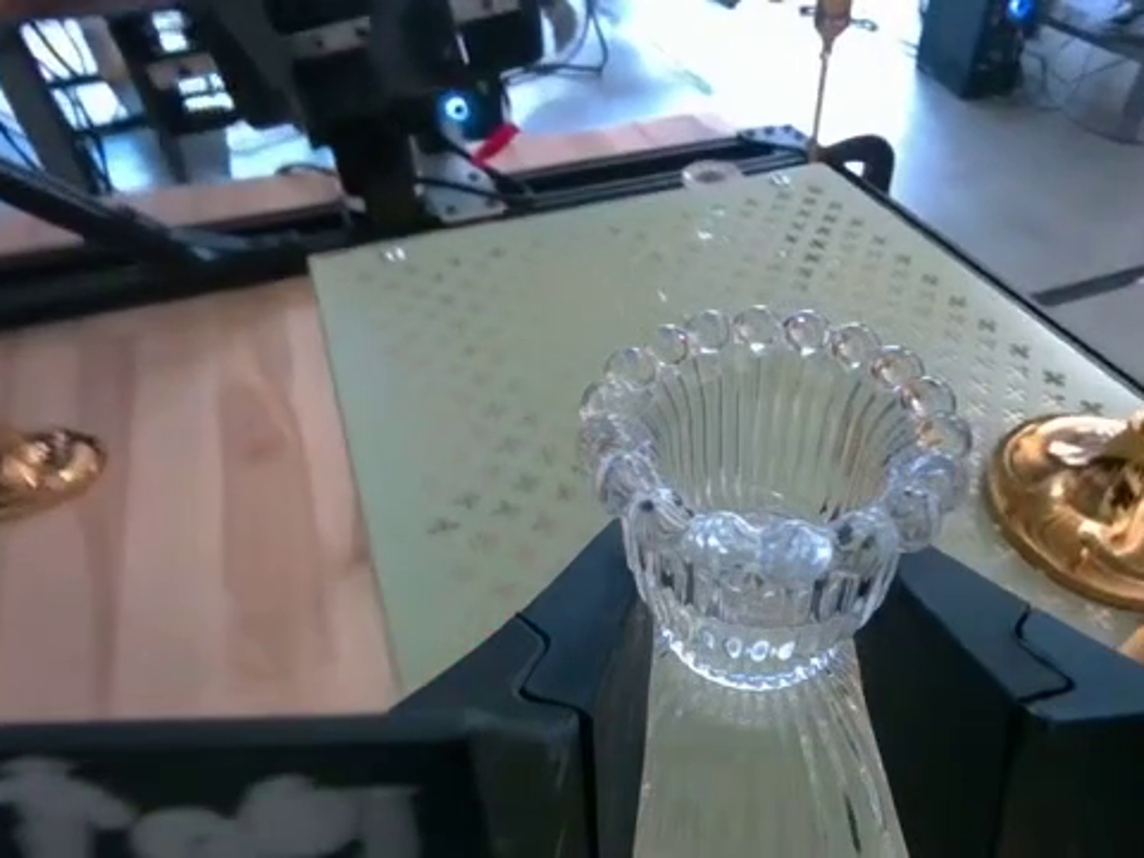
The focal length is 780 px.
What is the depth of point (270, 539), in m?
0.392
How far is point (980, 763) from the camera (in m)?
0.069
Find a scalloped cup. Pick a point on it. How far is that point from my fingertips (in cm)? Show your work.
Where the fingertips would meet: at (766, 563), depth ~ 10.9 cm
Scalloped cup: at (775, 430), depth ~ 11.0 cm
Forward = object depth - fingertip depth = 11.0 - 10.9 = 0.1 cm
Right of the fingertips ~ 0.1 cm
Down from the fingertips ~ -1.9 cm
Distance = sqrt(forward**2 + right**2 + down**2) = sqrt(0.1**2 + 0.1**2 + (-1.9)**2) = 1.9 cm
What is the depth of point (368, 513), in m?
0.202
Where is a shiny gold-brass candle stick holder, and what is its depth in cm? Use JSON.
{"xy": [1118, 513], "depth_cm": 19.3}
